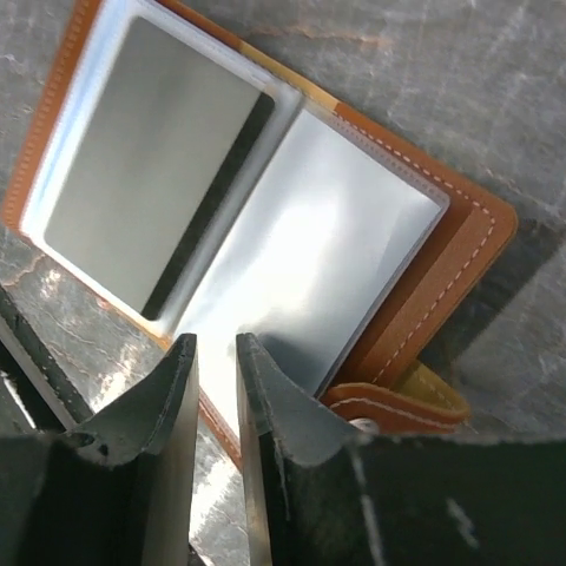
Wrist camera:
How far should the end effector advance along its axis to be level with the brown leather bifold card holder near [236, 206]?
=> 35 mm
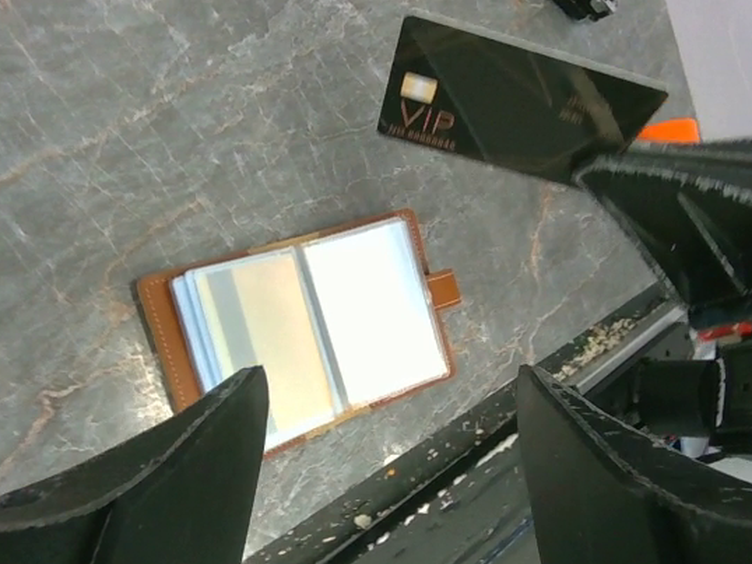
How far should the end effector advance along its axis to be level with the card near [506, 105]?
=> 98 mm
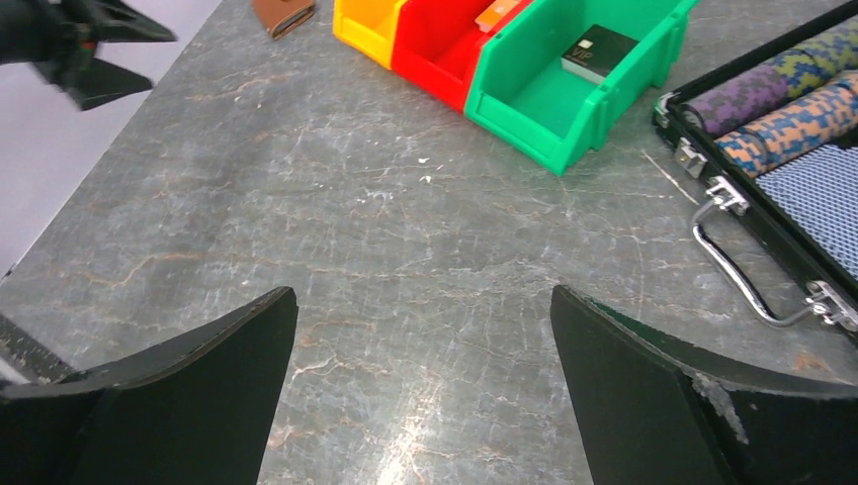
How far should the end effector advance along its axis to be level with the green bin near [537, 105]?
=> 305 mm
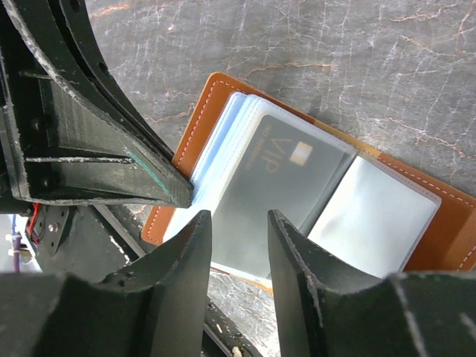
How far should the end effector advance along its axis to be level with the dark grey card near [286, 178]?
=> 20 mm
